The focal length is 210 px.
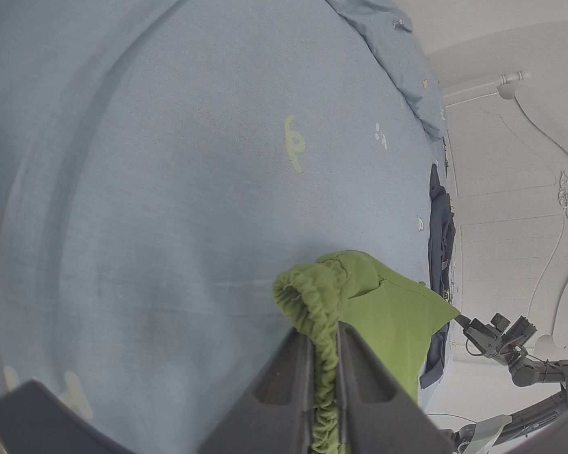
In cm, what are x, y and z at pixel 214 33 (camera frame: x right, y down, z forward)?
(-6.0, -14.4, 12.2)

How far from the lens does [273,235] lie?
15.3 cm

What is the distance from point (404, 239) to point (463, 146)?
0.88 metres

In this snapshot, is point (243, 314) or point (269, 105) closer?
point (243, 314)

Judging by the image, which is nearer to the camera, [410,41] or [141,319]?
[141,319]

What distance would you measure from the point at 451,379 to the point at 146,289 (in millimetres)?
1116

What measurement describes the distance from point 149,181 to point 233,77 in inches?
3.82

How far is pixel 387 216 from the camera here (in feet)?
0.93

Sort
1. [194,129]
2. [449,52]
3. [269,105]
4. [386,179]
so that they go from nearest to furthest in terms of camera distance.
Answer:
[194,129], [269,105], [386,179], [449,52]

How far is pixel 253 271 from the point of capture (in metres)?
0.14

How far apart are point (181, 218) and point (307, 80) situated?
18.1 centimetres

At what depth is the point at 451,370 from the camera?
0.62 metres

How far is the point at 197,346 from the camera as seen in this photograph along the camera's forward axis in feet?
0.37

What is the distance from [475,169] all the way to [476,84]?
0.54 m

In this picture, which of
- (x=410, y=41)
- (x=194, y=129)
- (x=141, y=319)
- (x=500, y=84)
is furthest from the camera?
(x=500, y=84)

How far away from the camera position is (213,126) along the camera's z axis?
126mm

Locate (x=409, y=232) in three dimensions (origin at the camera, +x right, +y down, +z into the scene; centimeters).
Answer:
(23.2, 1.3, 34.8)

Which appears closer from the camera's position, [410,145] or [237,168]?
[237,168]

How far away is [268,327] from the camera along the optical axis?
14.4 centimetres

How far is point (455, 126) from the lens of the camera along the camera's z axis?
30.84 inches

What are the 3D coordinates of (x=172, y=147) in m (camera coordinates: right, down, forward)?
(-0.064, -0.044, 0.110)

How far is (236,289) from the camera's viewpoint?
0.431 ft

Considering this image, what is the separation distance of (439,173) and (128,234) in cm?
87.4
